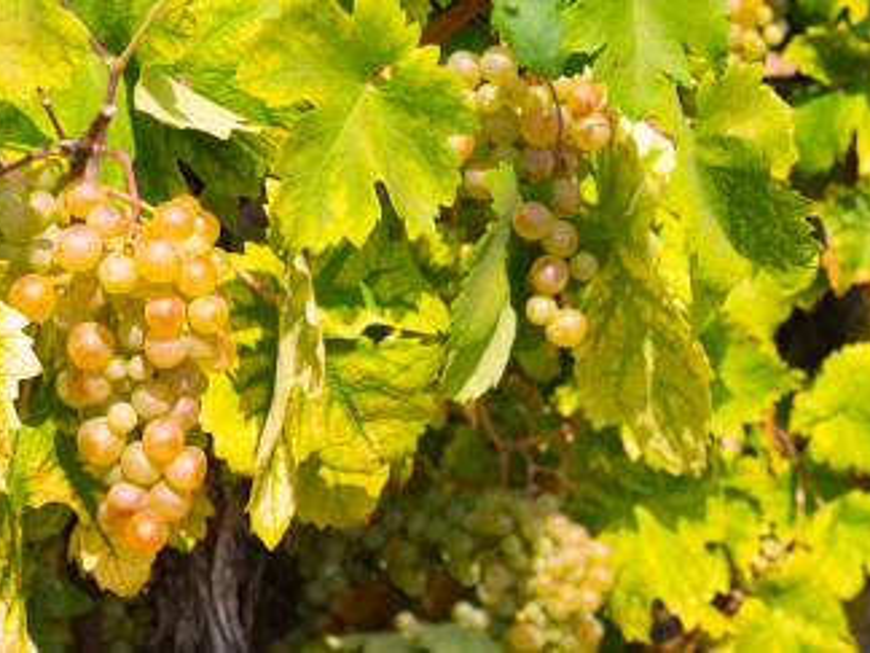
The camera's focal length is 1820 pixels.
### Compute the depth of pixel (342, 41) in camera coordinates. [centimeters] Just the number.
71.4

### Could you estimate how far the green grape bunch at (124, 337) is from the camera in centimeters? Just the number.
70.9

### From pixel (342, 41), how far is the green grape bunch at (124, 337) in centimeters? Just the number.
14.3

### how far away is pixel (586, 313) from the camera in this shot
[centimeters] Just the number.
86.9

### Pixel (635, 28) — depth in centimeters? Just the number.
73.0

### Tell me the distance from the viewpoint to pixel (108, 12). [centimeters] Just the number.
74.4

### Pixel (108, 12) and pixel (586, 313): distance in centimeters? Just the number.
26.9

